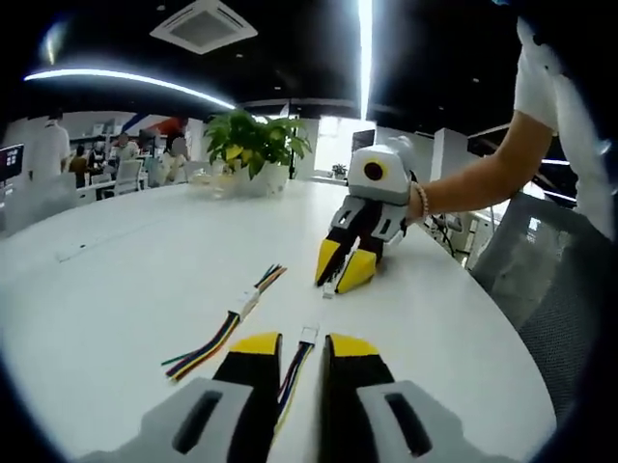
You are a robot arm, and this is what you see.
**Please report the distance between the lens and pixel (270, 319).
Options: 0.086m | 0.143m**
0.143m

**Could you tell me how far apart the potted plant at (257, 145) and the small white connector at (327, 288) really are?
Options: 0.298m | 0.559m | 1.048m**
0.559m

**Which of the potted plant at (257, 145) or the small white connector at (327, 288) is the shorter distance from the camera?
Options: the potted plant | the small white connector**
the small white connector

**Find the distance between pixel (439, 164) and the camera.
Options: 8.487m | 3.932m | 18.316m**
3.932m

